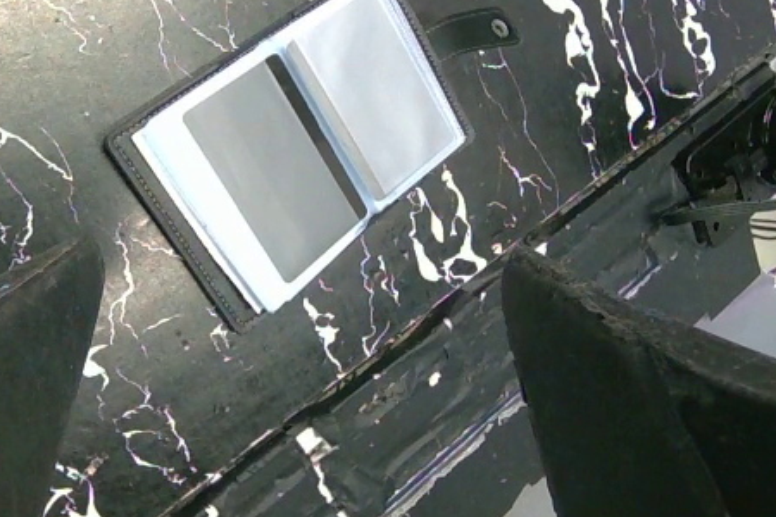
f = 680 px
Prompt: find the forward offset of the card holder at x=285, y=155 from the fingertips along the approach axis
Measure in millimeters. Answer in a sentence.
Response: Only counting the approach direction, the card holder at x=285, y=155 is forward of the fingertip plane by 110 millimeters.

